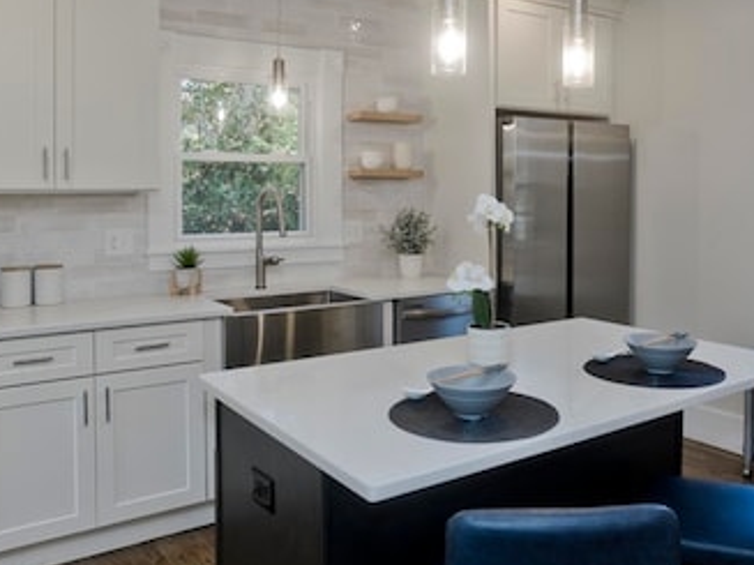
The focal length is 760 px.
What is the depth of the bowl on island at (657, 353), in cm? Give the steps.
Edge pixels: (626, 343), (696, 345)
Real size ~ 19.4 cm
Apparent size = sqrt((696 - 626)**2 + (345 - 343)**2) = 70 px
Distance = focal length * real size / apparent size = 760 * 19.4 / 70 = 210.6 cm
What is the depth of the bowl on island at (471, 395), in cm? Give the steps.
Edge pixels: (428, 381), (515, 381)
Real size ~ 19.0 cm
Apparent size = 515 - 428 = 87 px
Distance = focal length * real size / apparent size = 760 * 19.0 / 87 = 166.0 cm
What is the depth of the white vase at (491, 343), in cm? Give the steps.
Edge pixels: (467, 345), (510, 345)
Real size ~ 11.2 cm
Apparent size = 510 - 467 = 43 px
Distance = focal length * real size / apparent size = 760 * 11.2 / 43 = 198.0 cm
